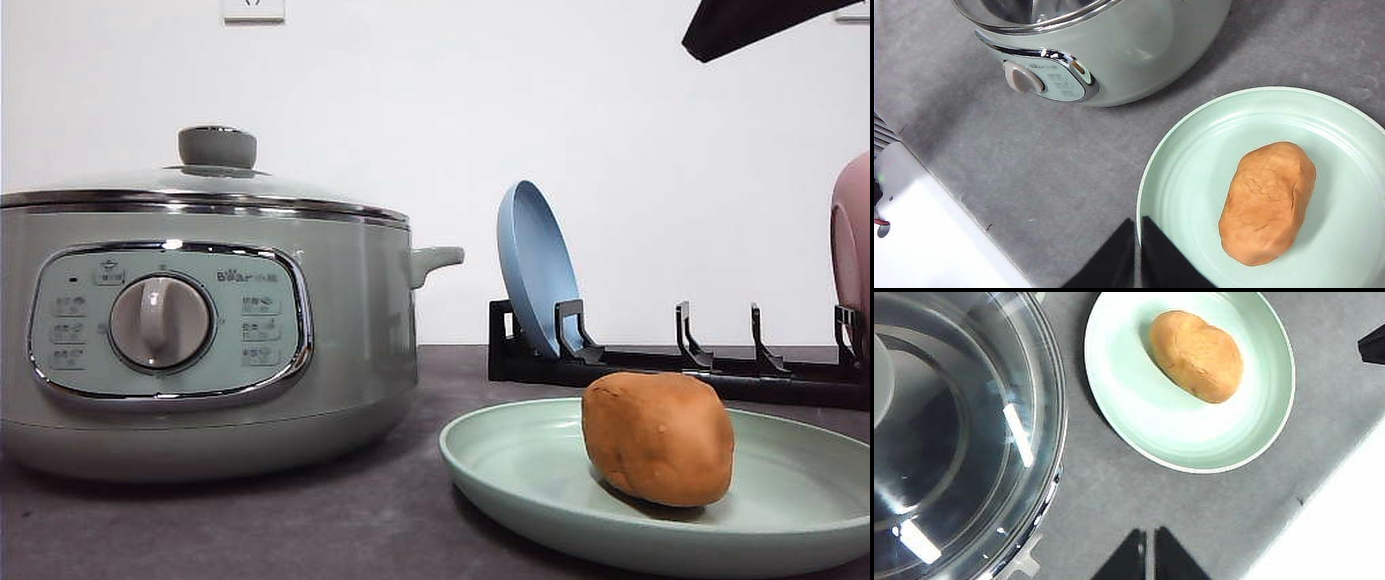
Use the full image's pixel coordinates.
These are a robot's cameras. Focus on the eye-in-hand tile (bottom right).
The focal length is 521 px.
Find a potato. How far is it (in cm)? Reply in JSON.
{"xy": [1195, 355], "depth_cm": 44.2}
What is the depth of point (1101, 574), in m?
0.101
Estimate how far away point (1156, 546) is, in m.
0.114
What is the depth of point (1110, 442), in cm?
45.2
